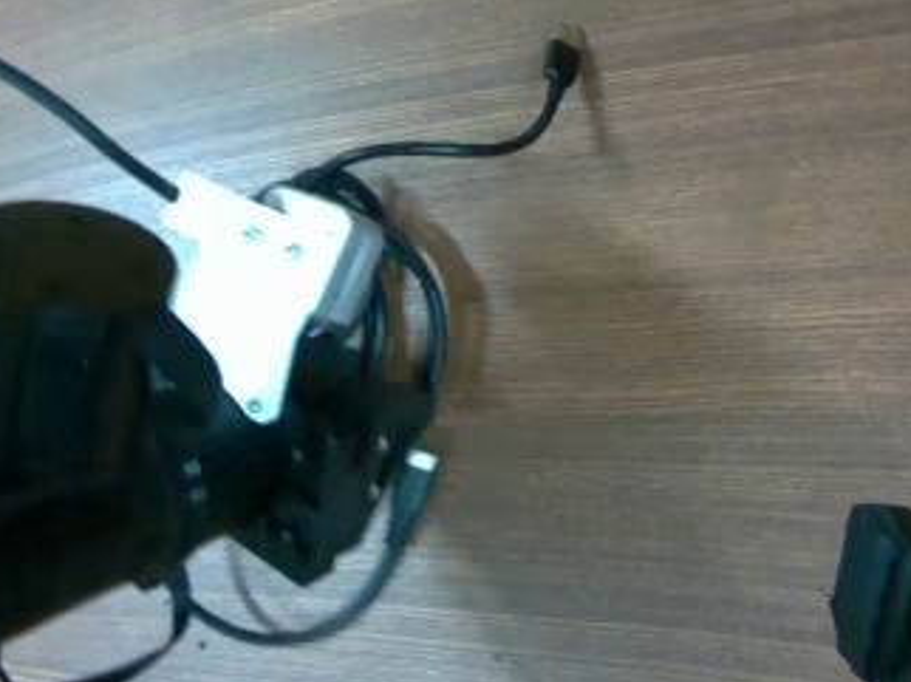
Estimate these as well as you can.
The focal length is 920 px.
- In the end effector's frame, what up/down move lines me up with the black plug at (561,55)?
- Down 3.9 cm
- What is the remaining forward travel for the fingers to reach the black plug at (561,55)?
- About 34.2 cm
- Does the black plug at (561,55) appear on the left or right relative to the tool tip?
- Right
